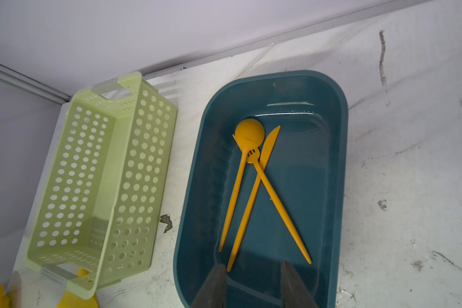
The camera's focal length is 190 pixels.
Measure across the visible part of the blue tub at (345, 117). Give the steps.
Real size ≈ 16.3 cm
Edge pixels: (184, 197), (342, 210)
Size in the image = √((342 − 184)² + (210 − 197)²) = 159 px
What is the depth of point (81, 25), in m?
0.351
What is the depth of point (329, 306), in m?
0.142
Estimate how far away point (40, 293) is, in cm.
42.2
